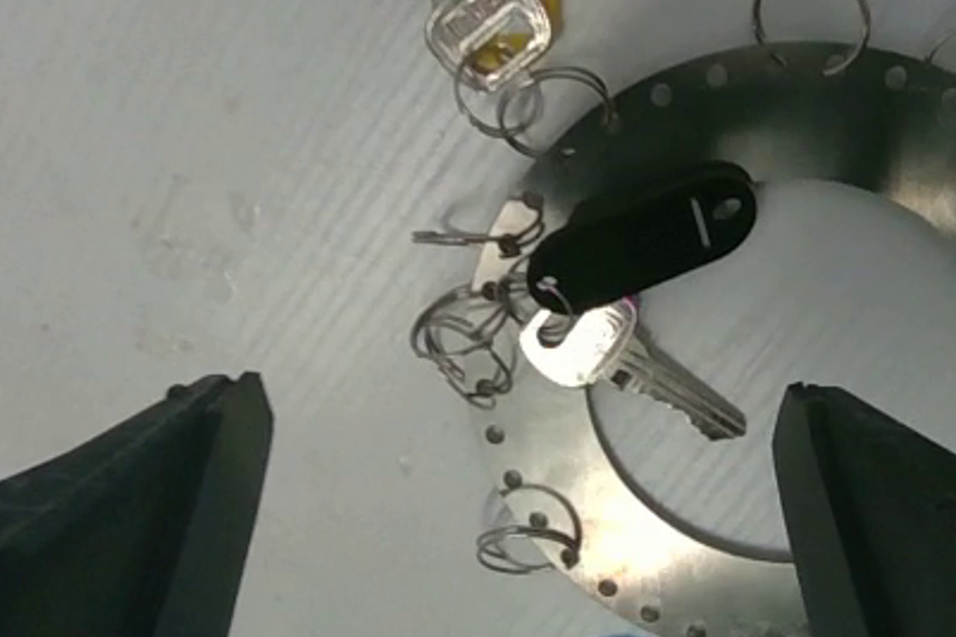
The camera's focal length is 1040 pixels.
Prompt: If we cropped this photo down to only its right half, would the black-tagged key at (640, 237) still be in it?
Response: Yes

Prompt: To move the view from the silver key at (485, 22) over to the black-tagged key at (640, 237), should the frame pan right or left?
Response: Right

Prompt: A horizontal line sweeps down the photo from the top edge. Which of the silver key at (485, 22) or the black-tagged key at (640, 237) does it touch first?
Response: The silver key

